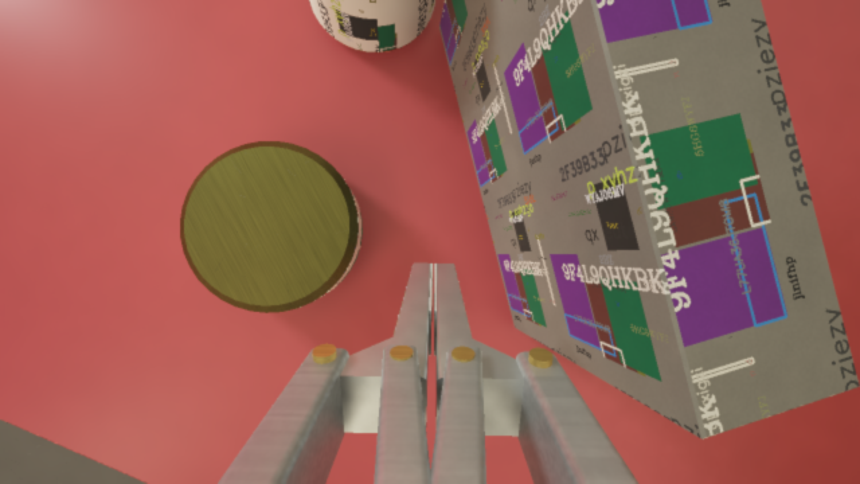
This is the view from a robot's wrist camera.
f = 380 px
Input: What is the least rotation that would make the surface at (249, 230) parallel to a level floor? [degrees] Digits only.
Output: 0
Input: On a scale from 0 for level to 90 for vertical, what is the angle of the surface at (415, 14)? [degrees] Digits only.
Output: 90
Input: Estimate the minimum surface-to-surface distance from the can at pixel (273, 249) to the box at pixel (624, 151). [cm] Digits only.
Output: 7
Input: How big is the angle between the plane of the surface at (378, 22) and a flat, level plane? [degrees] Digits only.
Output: 90
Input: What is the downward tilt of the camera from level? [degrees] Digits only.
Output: 84
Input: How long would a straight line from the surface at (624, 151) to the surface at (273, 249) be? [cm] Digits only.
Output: 15
